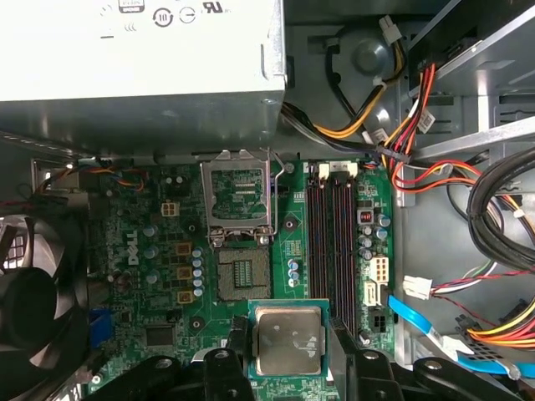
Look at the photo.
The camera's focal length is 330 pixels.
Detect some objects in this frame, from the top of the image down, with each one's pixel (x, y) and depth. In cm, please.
white cable connector: [391, 32], 24.9 cm
black cable bundle: [486, 236], 22.4 cm
white cable connector: [379, 266], 24.8 cm
white cable connector: [419, 287], 25.5 cm
green motherboard: [174, 294], 25.5 cm
white cable connector: [370, 296], 25.3 cm
black cooling fan: [44, 327], 16.4 cm

